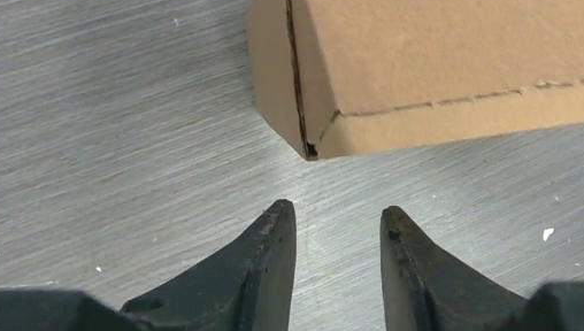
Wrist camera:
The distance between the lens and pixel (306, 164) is 325 millimetres.
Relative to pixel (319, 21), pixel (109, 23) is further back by 185 millimetres.
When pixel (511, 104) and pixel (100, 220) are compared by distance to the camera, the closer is pixel (511, 104).
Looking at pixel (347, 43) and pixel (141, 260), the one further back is pixel (141, 260).
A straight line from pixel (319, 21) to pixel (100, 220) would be 240 millimetres long.
